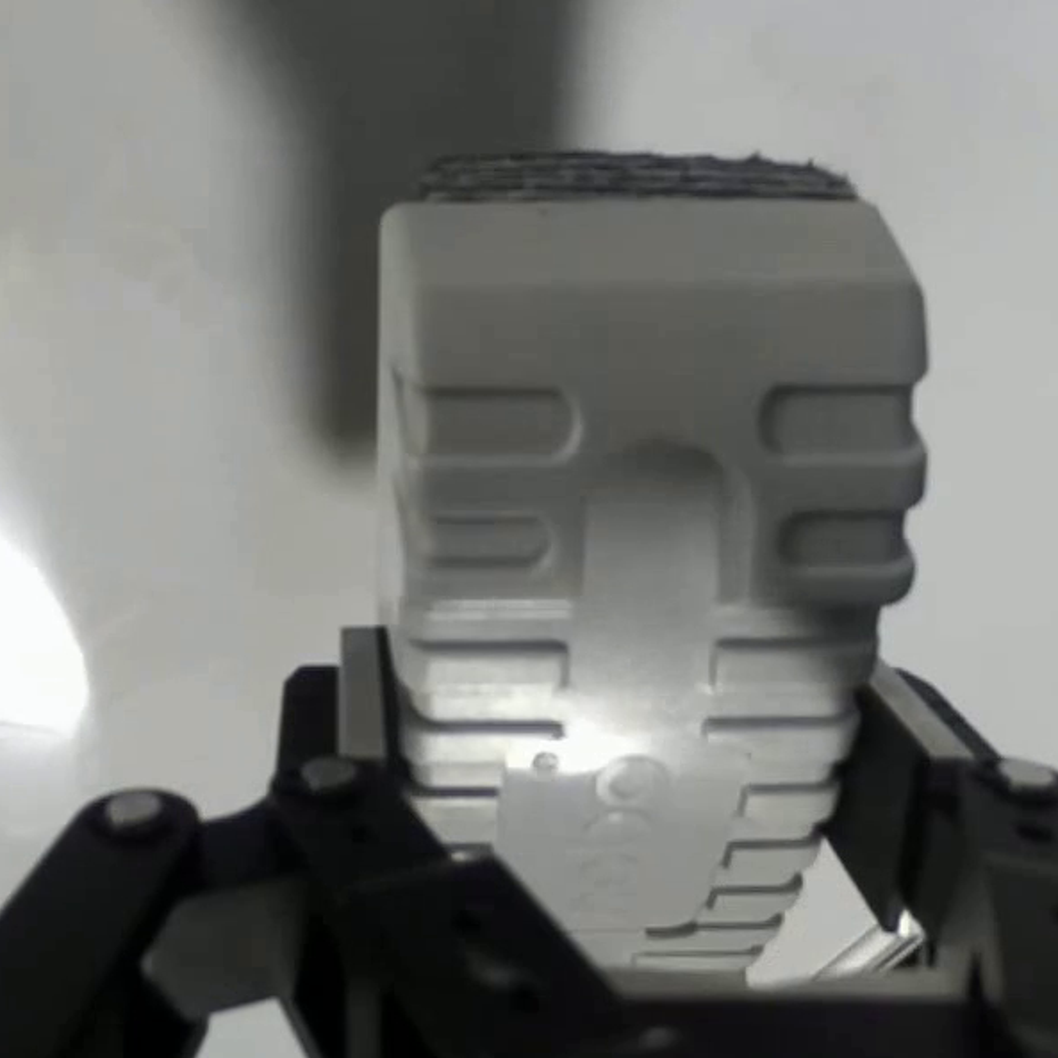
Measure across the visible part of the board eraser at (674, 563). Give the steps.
Real span ≈ 5.9 cm
Opposite edges: (389, 563), (912, 563)
Apparent span = 912 - 389 = 523 px
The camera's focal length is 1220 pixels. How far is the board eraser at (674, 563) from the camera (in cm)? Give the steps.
Depth = focal length × real span / apparent span = 1220 × 5.9 / 523 = 13.8 cm
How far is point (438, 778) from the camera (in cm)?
14.7
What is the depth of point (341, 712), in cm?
14.4
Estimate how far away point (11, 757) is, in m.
0.292
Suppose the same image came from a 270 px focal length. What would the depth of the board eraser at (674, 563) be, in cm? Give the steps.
Depth = focal length × real span / apparent span = 270 × 5.9 / 523 = 3.0 cm
